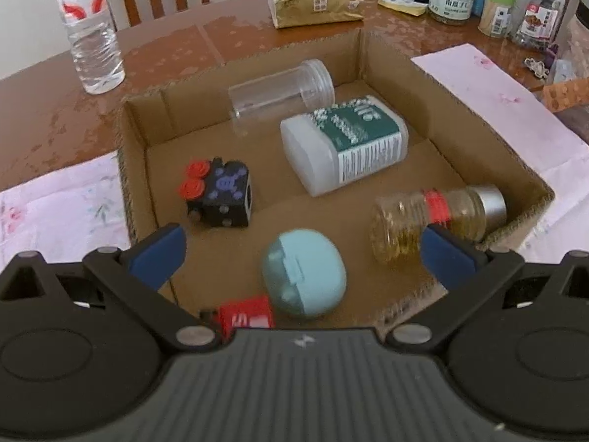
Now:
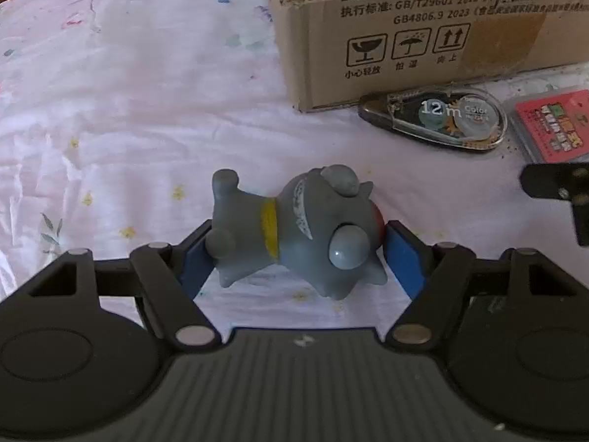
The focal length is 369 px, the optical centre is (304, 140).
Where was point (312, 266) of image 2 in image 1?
out of view
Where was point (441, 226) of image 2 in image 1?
out of view
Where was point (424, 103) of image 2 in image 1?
hidden
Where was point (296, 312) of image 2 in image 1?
out of view
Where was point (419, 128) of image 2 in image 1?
hidden
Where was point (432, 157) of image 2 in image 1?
hidden
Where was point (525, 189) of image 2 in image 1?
out of view
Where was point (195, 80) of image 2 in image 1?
hidden
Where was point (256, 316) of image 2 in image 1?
out of view
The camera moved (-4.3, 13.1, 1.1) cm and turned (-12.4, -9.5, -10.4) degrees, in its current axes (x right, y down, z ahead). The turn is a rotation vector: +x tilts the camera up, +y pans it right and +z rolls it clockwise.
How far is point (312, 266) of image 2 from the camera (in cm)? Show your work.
Same point in image 1: out of view, so can't triangulate
Estimated depth ≈ 12.5 cm
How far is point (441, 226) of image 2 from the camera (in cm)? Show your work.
Same point in image 1: out of view, so can't triangulate
Estimated depth ≈ 16.7 cm
